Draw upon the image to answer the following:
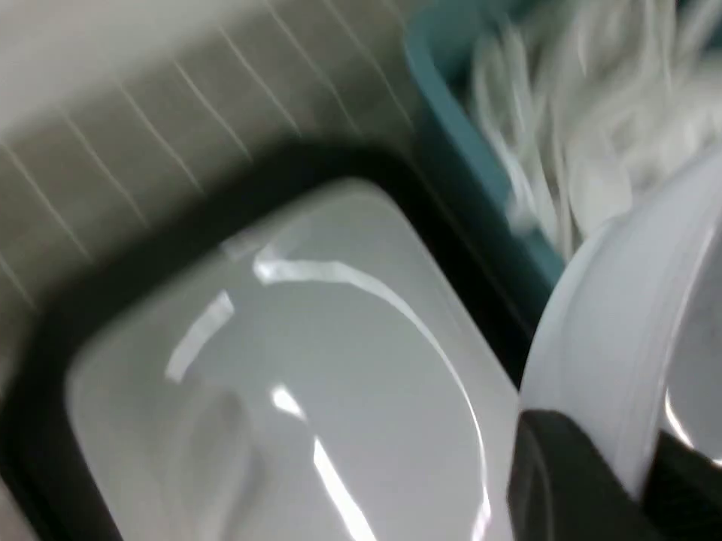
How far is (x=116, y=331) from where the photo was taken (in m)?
0.365

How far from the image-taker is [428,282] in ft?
1.397

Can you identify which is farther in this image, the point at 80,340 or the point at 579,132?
the point at 579,132

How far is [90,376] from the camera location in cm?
35.4

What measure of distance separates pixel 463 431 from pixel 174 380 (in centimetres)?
17.8

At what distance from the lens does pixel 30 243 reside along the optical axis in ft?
1.227

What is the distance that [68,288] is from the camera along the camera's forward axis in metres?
0.367

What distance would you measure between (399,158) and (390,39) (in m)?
0.088

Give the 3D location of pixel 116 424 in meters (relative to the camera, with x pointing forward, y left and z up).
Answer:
(0.355, 0.130, -0.082)

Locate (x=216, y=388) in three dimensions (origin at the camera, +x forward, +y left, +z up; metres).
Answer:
(0.382, 0.082, -0.067)

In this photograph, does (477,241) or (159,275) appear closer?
(159,275)

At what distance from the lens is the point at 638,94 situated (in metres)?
0.453

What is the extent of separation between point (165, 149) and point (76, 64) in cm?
6.6

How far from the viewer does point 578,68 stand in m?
0.447

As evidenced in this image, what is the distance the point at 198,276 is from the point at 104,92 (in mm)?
125

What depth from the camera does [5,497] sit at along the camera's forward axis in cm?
34.4

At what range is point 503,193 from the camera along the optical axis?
0.373 m

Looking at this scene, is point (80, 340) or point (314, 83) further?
point (314, 83)

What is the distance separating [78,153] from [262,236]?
11.7cm

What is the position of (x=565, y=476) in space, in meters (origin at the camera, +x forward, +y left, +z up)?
(0.087, -0.026, -0.026)

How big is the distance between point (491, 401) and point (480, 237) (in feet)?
0.350
